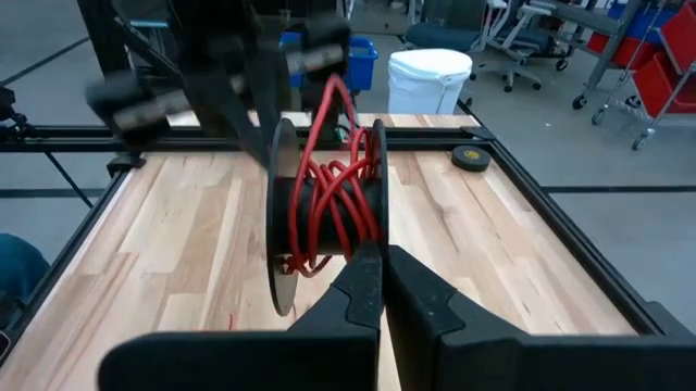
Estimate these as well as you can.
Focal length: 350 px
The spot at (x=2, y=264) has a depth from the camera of 1.5 feet.
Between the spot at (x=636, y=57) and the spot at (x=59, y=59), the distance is 15.6 feet.
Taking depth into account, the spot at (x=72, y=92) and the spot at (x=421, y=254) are 10.1 feet apart.
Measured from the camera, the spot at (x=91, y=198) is 5.5 feet away.
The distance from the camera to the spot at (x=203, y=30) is 0.8 feet.
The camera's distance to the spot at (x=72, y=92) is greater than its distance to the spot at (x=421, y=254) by 6.7 feet.
